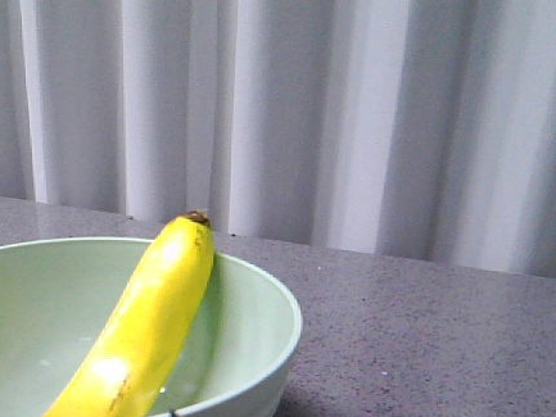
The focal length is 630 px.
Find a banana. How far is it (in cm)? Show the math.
Position in the image: (118, 379)
Edges: (111, 314), (178, 357)
Size in pixels = √((178 - 111)² + (357 - 314)²) = 80 px
Actual size ≈ 4.2 cm
Distance = focal length × actual size / size in pixels = 630 × 4.2 / 80 = 33.1 cm
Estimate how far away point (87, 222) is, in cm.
74.6
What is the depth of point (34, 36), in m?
0.71
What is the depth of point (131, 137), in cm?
72.4
